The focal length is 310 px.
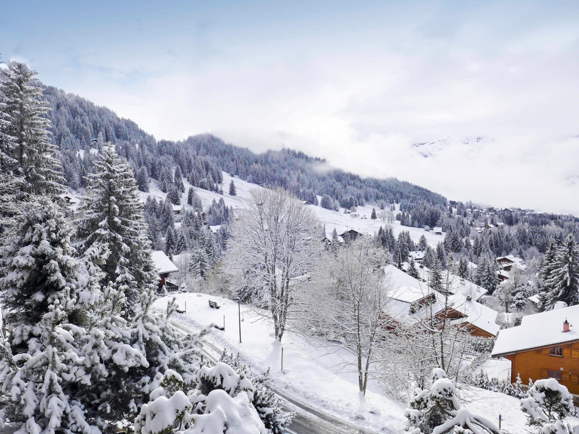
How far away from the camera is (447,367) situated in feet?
41.8

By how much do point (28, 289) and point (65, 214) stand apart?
357 centimetres

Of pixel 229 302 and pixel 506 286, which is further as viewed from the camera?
pixel 506 286

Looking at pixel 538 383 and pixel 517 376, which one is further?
pixel 517 376

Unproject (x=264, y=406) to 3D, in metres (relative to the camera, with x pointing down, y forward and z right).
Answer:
(4.21, 6.90, -0.56)

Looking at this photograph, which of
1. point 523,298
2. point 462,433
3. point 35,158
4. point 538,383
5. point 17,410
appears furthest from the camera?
point 523,298

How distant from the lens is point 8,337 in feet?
25.8

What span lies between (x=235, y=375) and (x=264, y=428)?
780mm

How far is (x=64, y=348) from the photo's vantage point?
6.04 metres

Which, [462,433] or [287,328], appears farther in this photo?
[287,328]

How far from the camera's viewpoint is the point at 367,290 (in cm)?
2044

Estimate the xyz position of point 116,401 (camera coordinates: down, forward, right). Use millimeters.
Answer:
(3618, 6105, -3402)

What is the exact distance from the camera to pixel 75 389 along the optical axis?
604 centimetres

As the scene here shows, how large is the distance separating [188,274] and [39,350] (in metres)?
58.2

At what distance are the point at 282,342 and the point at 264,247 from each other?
7.81 metres

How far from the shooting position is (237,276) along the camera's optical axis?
25.3 m

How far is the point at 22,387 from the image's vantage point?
534 centimetres

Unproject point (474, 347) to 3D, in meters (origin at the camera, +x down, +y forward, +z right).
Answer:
(14.72, 34.91, 20.81)

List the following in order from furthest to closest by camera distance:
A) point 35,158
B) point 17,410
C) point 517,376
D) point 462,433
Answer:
point 517,376 → point 35,158 → point 17,410 → point 462,433

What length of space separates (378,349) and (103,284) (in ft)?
54.9

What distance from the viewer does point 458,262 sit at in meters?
15.5

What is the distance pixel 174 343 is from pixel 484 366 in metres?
34.6

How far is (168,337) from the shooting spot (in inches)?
270
